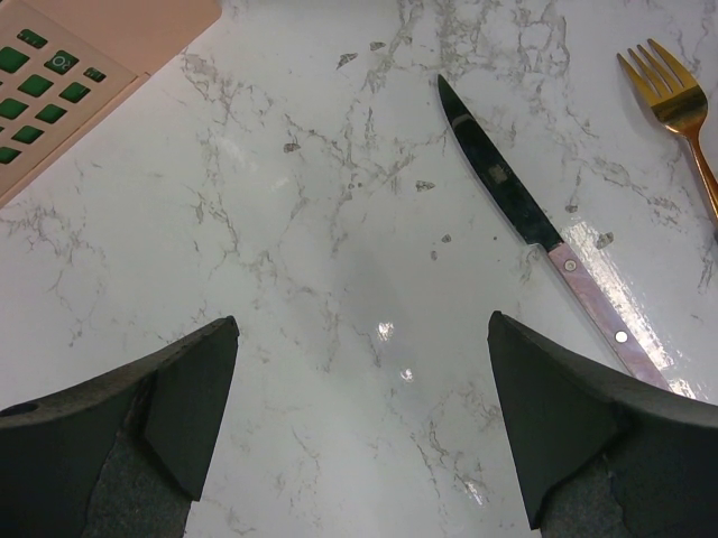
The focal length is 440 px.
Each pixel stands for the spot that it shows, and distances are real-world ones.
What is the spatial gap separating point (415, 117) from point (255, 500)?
0.255 metres

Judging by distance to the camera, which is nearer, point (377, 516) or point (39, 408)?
point (39, 408)

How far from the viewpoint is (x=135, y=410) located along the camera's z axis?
83mm

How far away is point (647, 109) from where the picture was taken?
238 millimetres

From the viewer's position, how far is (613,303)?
0.240 meters

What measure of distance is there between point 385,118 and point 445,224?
0.241 ft

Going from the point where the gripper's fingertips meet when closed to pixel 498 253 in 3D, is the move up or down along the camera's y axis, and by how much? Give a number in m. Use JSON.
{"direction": "up", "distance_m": 0.028}

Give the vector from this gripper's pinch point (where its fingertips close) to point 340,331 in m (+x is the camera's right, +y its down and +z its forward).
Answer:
(-0.013, 0.018, 0.116)

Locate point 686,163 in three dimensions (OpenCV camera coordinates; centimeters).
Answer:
(17.3, -5.8, 23.4)

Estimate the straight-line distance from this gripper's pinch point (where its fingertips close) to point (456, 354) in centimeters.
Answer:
12.2

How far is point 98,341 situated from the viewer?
0.293 m

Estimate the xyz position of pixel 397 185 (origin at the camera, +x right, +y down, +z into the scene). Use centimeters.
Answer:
(1.9, -5.0, 26.0)

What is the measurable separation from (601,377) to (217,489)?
0.264m

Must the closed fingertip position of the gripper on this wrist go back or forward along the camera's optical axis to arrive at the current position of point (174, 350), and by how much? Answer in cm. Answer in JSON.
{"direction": "back", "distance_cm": 3.9}

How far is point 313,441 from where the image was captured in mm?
268

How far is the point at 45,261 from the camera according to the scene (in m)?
0.300

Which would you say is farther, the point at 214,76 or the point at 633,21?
the point at 214,76

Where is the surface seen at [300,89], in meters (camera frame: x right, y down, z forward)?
(-0.040, -0.112, 0.271)

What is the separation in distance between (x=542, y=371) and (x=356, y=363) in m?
0.170

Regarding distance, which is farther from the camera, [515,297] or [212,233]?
[212,233]

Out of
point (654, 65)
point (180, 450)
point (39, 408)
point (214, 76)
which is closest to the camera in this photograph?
point (39, 408)

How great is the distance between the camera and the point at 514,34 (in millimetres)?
250

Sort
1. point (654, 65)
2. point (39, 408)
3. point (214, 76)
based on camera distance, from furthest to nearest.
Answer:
point (214, 76)
point (654, 65)
point (39, 408)

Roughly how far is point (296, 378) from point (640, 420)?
0.224m

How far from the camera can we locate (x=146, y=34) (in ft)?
0.846

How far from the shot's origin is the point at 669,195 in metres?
0.236

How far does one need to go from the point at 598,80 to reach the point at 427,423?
8.53 inches
